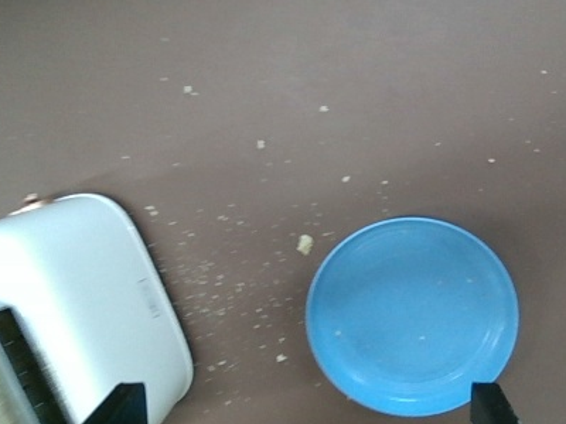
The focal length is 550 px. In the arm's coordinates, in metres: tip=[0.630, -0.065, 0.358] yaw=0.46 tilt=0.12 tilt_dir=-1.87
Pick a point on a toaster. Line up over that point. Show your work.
Toaster: at (50, 287)
Where the gripper would land: (367, 185)
Error right in the picture ≈ -0.223 m
Error up in the picture ≈ -0.048 m
Picture right, in the arm's axes = (cos(yaw), sin(yaw)) = (cos(0.46), sin(0.46)) = (0.896, 0.444)
Picture up, in the arm's axes = (-sin(yaw), cos(yaw)) = (-0.444, 0.896)
Move = error right × picture right + error up × picture up = -0.223 × (0.896, 0.444) + (-0.048) × (-0.444, 0.896) = (-0.178, -0.142) m
Target = tip + move = (0.630, -0.065) + (-0.178, -0.142) = (0.452, -0.207) m
Length of the move = √((-0.178)² + (-0.142)²) = 0.228 m
Already lined up (within 0.02 m)? 0.228 ≥ 0.02, so no
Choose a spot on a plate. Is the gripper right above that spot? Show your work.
Plate: at (412, 301)
Where the gripper would land: (367, 185)
Error right in the picture ≈ 0.043 m
Error up in the picture ≈ -0.113 m
Picture right, in the arm's axes = (cos(yaw), sin(yaw)) = (cos(0.46), sin(0.46)) = (0.896, 0.444)
Picture up, in the arm's axes = (-sin(yaw), cos(yaw)) = (-0.444, 0.896)
Move = error right × picture right + error up × picture up = 0.043 × (0.896, 0.444) + (-0.113) × (-0.444, 0.896) = (0.089, -0.082) m
Target = tip + move = (0.630, -0.065) + (0.089, -0.082) = (0.719, -0.147) m
Length of the move = √(0.089² + (-0.082)²) = 0.121 m
Lined up (within 0.02 m)? 0.121 ≥ 0.02, so no
